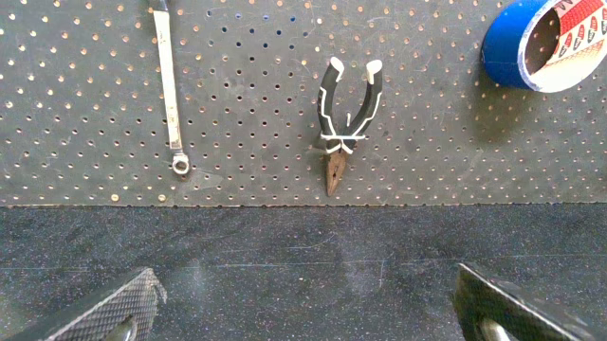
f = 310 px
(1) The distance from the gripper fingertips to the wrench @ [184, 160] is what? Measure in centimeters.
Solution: The fingertips are 27.4 centimeters from the wrench @ [184, 160].
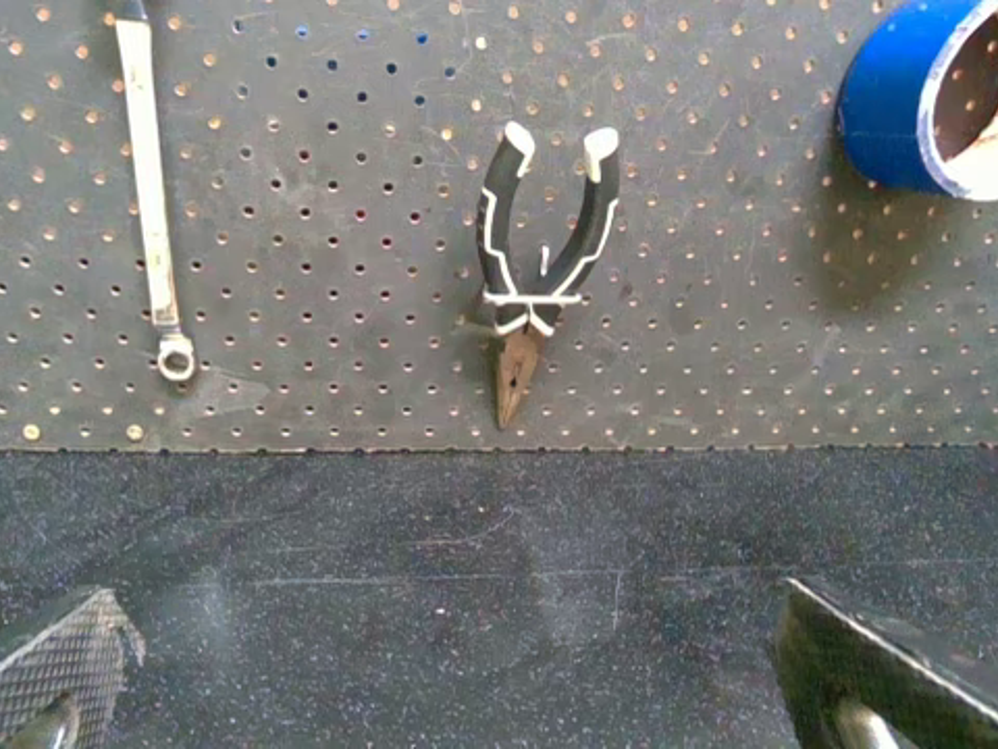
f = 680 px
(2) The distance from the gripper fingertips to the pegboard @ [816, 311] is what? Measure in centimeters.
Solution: The fingertips are 35.5 centimeters from the pegboard @ [816, 311].
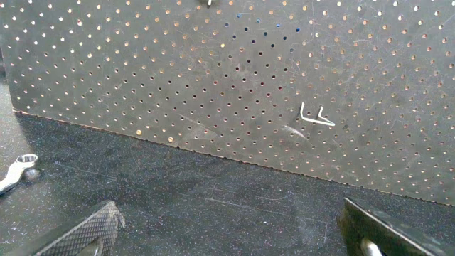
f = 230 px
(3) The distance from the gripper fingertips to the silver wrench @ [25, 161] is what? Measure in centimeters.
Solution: The fingertips are 31.8 centimeters from the silver wrench @ [25, 161].
